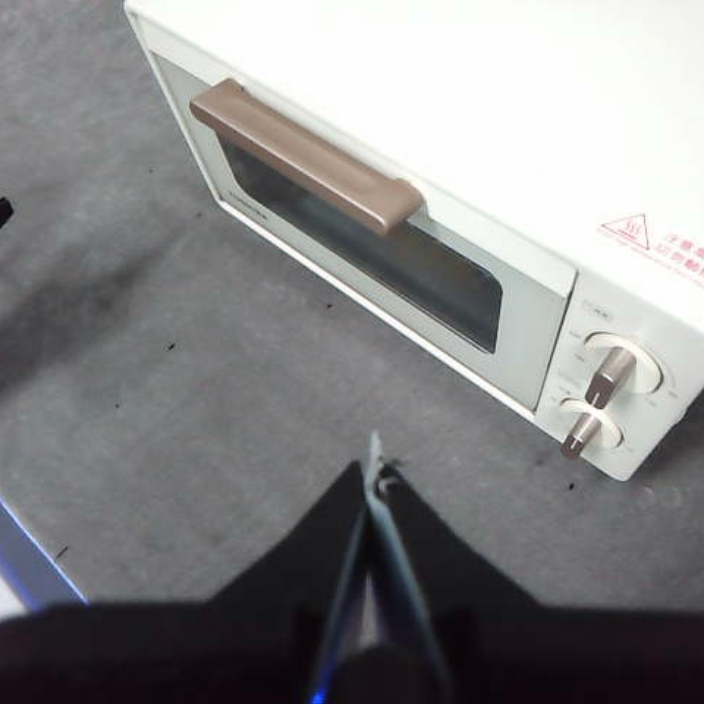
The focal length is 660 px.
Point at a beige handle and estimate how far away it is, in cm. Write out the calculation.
Location: (310, 160)
Edges: (290, 179), (317, 135)
Apparent span = √((317 − 290)² + (179 − 135)²) = 52 px
Real span ≈ 2.5 cm
Depth = focal length × real span / apparent span = 660 × 2.5 / 52 = 31.7 cm
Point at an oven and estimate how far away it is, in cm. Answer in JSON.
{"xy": [508, 132], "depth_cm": 29.6}
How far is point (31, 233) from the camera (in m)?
0.559
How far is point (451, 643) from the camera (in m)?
0.067
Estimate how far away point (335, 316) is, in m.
0.495
